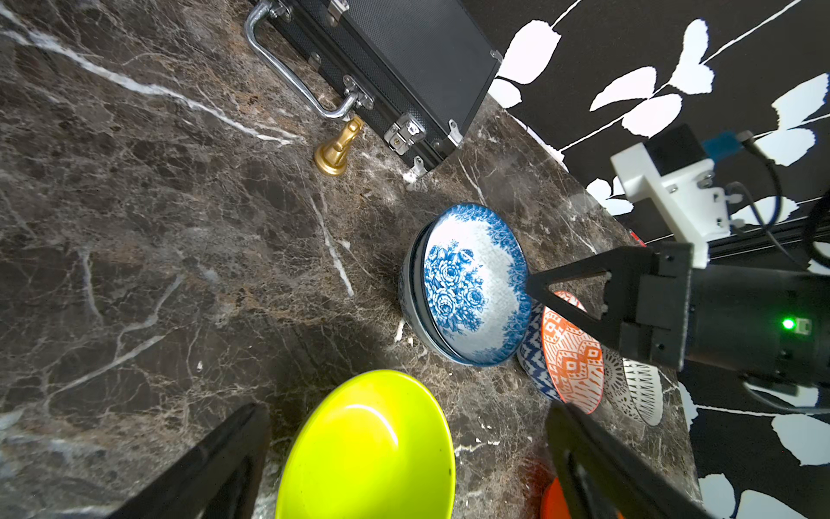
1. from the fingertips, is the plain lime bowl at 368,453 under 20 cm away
Yes.
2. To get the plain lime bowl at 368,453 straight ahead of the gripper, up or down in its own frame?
Down.
